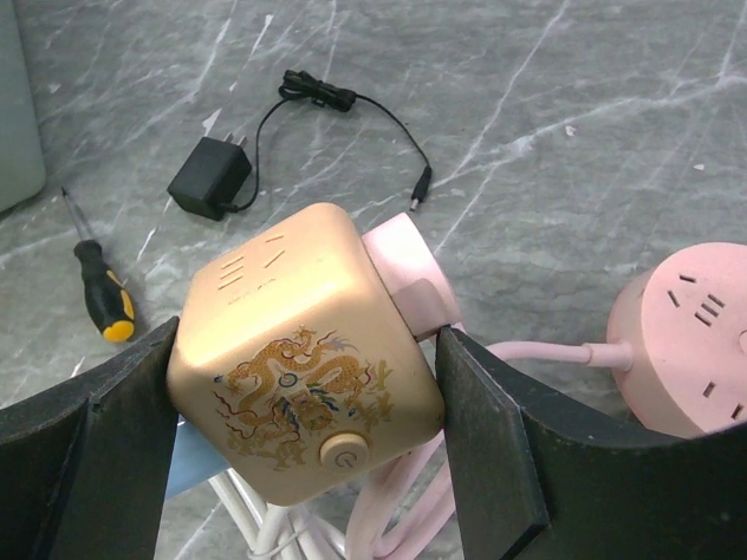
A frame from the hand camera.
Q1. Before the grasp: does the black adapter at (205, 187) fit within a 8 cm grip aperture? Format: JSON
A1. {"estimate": true}

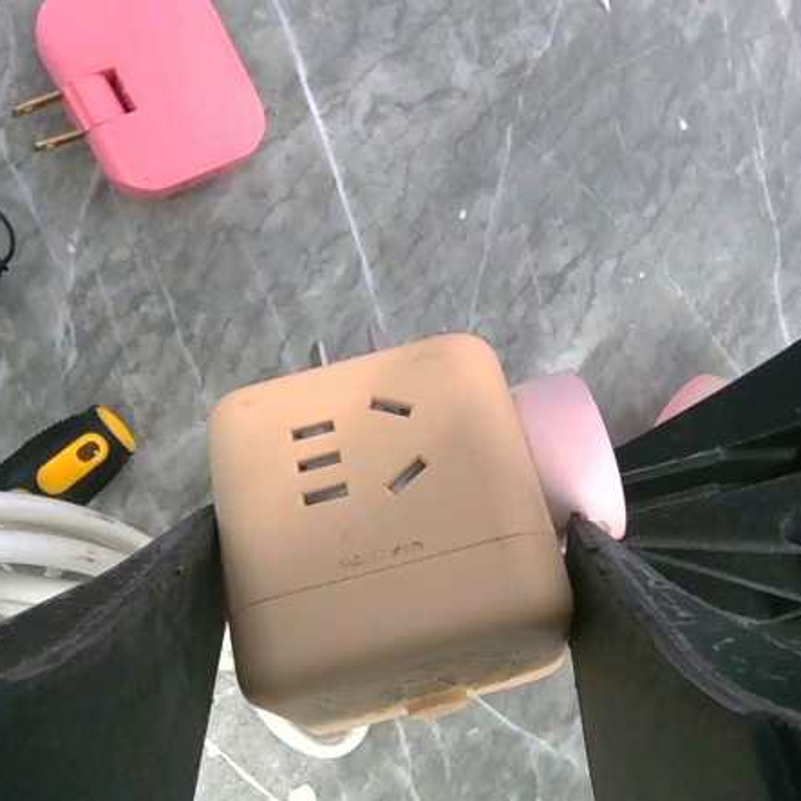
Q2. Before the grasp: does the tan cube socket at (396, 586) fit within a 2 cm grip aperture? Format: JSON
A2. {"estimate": false}

